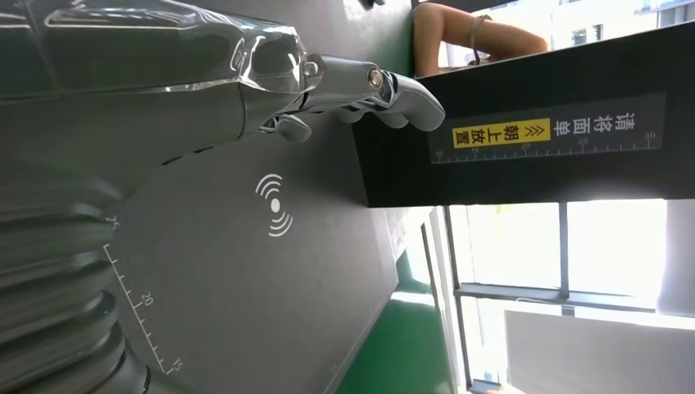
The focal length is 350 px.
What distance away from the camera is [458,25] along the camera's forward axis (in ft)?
2.313
